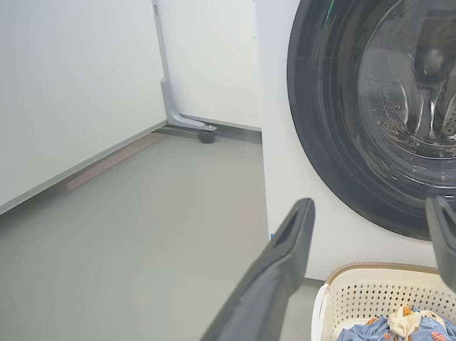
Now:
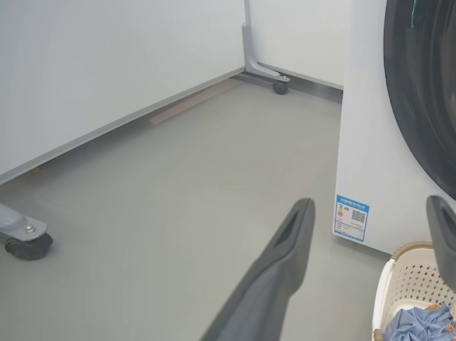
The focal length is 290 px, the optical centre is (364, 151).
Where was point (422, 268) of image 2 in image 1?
[356, 287]
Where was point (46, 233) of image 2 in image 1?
out of view
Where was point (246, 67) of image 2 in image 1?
[168, 120]
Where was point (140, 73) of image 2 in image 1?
[52, 140]
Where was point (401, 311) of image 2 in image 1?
[343, 331]
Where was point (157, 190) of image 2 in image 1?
[82, 261]
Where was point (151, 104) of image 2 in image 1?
[66, 170]
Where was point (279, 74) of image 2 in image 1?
[204, 124]
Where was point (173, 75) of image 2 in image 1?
[89, 137]
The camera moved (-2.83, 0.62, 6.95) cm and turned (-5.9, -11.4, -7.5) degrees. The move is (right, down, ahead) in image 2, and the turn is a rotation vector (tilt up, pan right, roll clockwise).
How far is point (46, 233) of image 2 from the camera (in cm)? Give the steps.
Same point in image 1: out of view, so can't triangulate
Depth ~ 45.9 cm
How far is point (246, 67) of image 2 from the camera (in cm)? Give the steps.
Same point in image 1: (168, 120)
Lens distortion: small
Corrected for the turn = (168, 120) rotated by (5.9, 11.4, 7.5) degrees = (247, 74)
Parallax in y = 74 - 67 = 7 px, too small to triangulate
Depth ~ 105.2 cm
